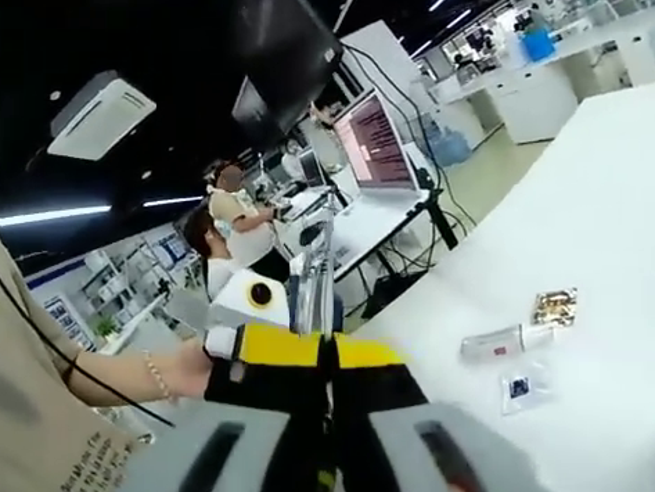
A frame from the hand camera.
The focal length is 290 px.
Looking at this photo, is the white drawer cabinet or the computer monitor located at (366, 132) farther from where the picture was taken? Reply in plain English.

The white drawer cabinet, it's more distant.

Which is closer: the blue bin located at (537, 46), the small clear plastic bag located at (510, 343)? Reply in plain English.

The small clear plastic bag is the nearer one.

